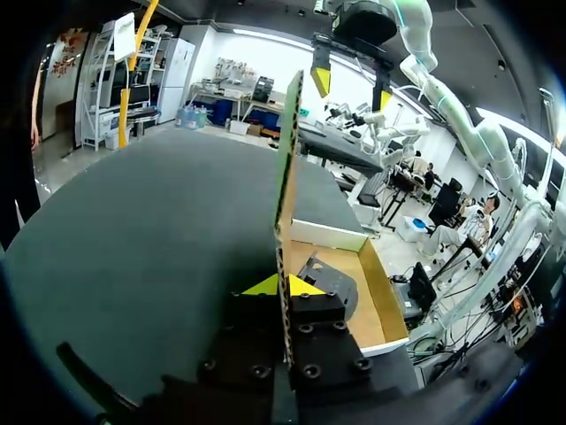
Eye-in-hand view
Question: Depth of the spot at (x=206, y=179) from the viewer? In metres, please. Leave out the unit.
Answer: 0.371

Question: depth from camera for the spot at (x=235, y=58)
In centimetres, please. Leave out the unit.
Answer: 348.3

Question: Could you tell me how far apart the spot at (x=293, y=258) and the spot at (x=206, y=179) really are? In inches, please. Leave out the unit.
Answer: 9.7

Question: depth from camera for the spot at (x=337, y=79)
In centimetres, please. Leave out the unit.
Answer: 378.0

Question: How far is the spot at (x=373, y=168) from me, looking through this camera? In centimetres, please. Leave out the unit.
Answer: 134.7

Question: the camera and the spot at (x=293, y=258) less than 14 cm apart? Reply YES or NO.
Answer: NO

